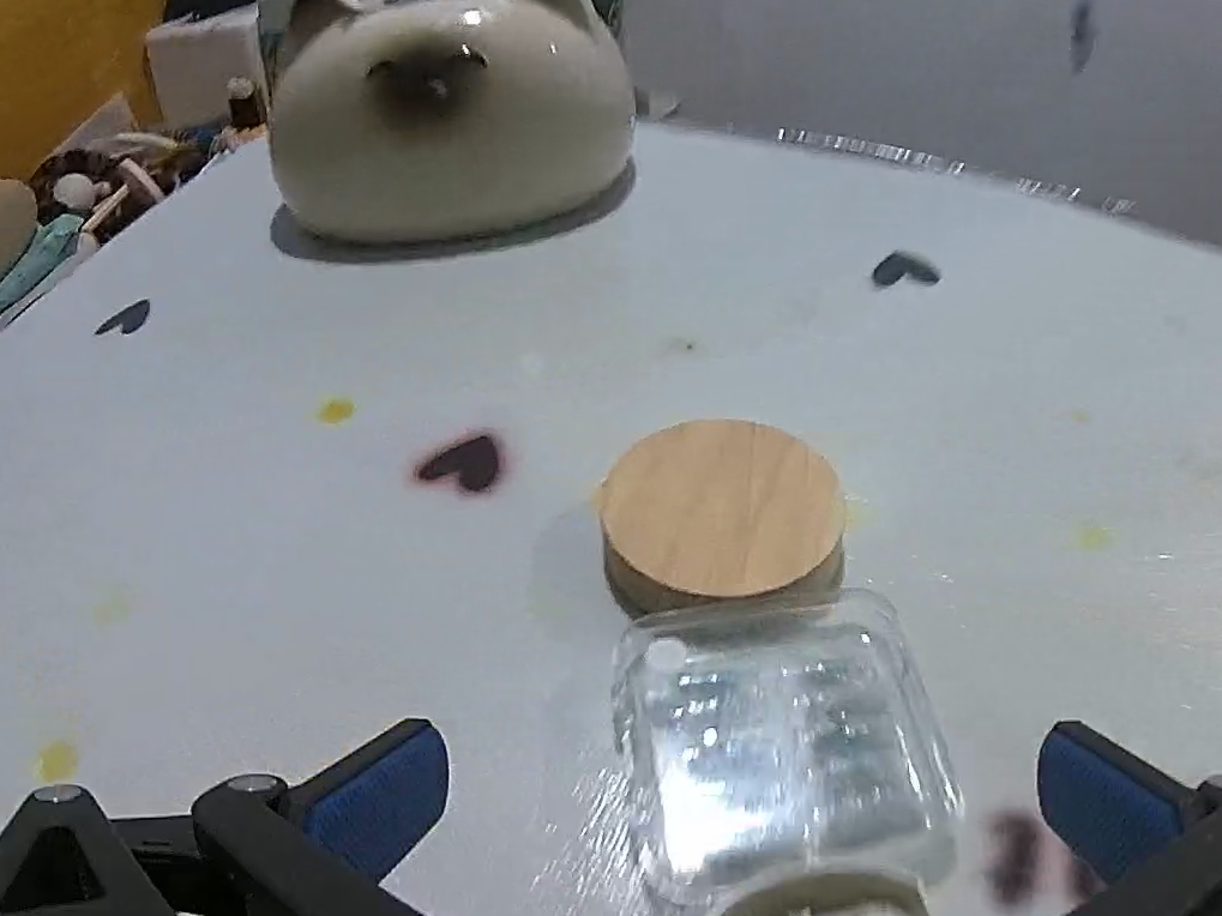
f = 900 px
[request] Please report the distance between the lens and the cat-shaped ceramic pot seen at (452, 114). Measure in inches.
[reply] Estimated at 12.9 in.
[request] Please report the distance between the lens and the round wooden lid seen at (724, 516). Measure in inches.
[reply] Estimated at 9.5 in.
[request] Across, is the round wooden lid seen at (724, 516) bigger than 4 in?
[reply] No.
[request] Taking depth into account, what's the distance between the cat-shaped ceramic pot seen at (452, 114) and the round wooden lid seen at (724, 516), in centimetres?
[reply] Approximately 21.8 cm.
